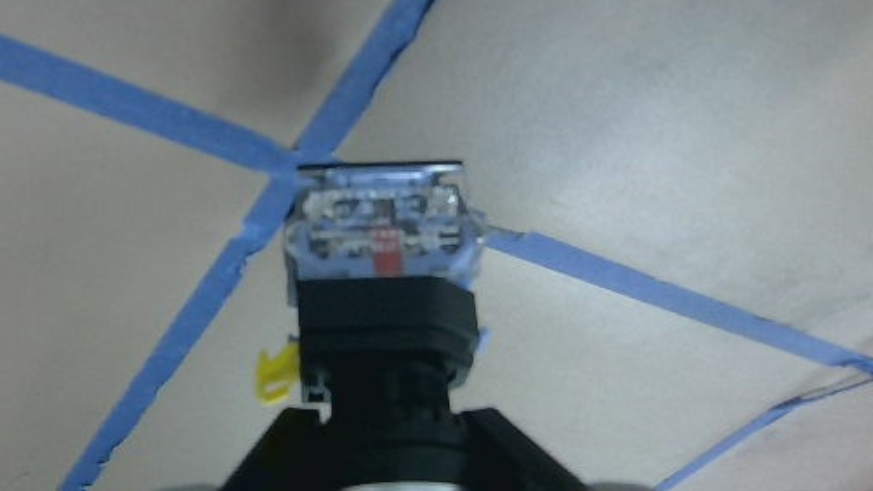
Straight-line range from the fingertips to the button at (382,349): 3 cm.
